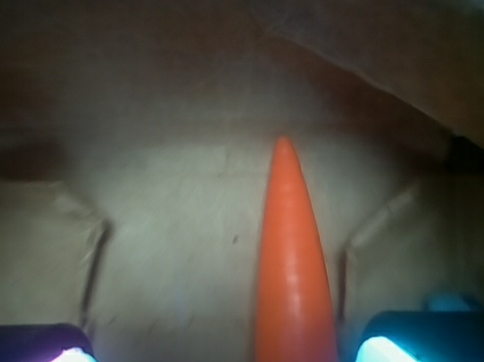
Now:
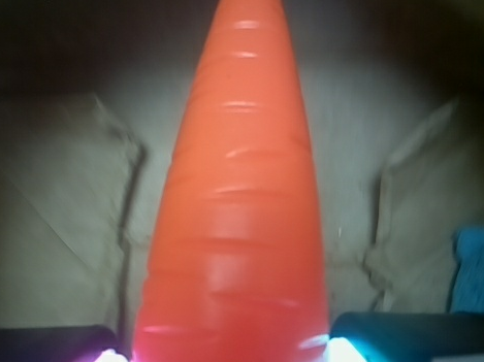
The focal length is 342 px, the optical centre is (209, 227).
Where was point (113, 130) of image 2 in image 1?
[75, 209]
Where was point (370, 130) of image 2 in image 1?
[334, 205]
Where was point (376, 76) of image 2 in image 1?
[338, 152]
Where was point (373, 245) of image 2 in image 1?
[341, 321]
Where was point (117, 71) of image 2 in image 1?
[79, 148]
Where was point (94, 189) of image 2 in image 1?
[57, 270]
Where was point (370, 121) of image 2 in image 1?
[334, 196]
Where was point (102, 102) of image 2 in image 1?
[64, 180]
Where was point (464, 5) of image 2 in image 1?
[425, 104]
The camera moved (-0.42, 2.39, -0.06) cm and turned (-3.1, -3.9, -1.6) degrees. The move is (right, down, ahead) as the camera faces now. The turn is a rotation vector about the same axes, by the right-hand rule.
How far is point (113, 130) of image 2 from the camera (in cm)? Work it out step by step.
Match in image 1: (75, 209)
Lens distortion: small
Corrected for the turn = (75, 209) rotated by (3.1, 3.9, 1.6) degrees = (101, 188)
Disparity in y = 188 - 130 = 58 px
Pixels from centre = 188 - 227 = -39 px
Depth = (focal length × move down - pixels from centre × move ahead) / disparity = (342 × 2.39 - (-39) × (-0.06)) / 58 = (817.38 - 2.34) / 58 = 815.04 / 58 = 14.1 cm
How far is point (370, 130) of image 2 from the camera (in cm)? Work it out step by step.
Match in image 1: (334, 205)
Lens distortion: small
Corrected for the turn = (334, 205) rotated by (3.1, 3.9, 1.6) degrees = (363, 189)
Disparity in y = 189 - 130 = 59 px
Pixels from centre = 189 - 227 = -38 px
Depth = (focal length × move down - pixels from centre × move ahead) / disparity = (342 × 2.39 - (-38) × (-0.06)) / 59 = (817.38 - 2.28) / 59 = 815.1 / 59 = 13.8 cm
